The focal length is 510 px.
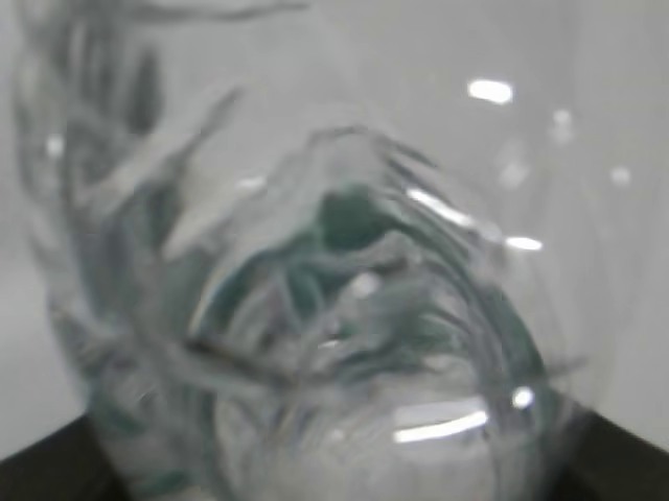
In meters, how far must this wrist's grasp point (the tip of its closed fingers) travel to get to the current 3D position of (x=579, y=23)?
0.389

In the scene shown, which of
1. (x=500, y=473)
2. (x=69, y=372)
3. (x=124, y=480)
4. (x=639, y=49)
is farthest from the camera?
(x=639, y=49)

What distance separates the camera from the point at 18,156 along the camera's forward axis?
0.328m

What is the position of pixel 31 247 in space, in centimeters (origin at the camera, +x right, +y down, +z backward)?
(-18.4, 1.0, -31.3)

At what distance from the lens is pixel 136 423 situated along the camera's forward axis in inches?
3.05

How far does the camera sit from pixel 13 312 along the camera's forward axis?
11.52 inches

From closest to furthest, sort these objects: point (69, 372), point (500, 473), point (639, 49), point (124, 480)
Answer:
point (124, 480)
point (500, 473)
point (69, 372)
point (639, 49)

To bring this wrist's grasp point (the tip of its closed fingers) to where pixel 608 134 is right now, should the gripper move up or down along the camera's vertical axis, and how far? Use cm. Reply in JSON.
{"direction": "up", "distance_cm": 10.4}

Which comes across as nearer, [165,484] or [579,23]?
[165,484]

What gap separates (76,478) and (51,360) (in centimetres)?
27.5

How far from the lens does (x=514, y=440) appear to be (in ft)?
0.270

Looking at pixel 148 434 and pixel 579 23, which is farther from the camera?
pixel 579 23

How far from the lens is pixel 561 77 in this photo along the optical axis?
0.409 m

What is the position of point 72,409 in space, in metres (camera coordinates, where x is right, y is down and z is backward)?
(-0.151, 0.102, -0.296)

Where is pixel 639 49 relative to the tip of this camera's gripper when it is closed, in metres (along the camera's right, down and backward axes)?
(0.237, -0.168, -0.281)

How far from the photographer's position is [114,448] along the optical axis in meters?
0.070

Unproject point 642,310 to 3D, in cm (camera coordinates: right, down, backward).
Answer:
(26.1, 6.7, -44.2)

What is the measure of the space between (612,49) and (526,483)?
41.8cm

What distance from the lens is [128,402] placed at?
84 millimetres

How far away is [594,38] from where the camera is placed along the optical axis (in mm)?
405

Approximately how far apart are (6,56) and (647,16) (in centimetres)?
46.5

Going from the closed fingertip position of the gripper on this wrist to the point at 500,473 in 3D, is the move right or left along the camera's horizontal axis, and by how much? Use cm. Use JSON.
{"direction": "right", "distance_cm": 2.9}

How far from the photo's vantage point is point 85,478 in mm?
61

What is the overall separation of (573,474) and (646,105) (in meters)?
0.425

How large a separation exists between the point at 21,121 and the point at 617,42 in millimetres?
434

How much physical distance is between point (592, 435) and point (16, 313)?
0.310m

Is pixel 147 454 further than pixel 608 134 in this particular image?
No
